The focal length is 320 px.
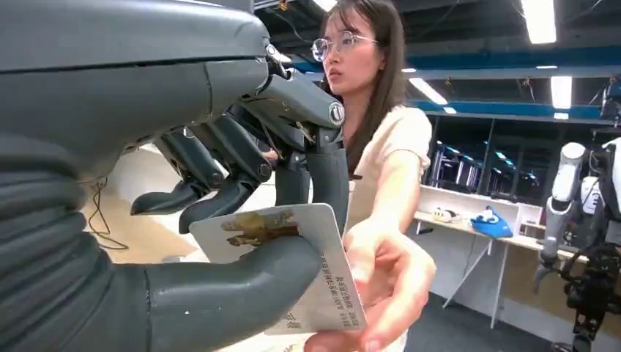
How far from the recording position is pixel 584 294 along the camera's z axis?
4.236 feet

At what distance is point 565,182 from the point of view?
4.606 feet

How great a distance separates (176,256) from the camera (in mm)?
678

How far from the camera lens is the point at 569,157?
1396 millimetres
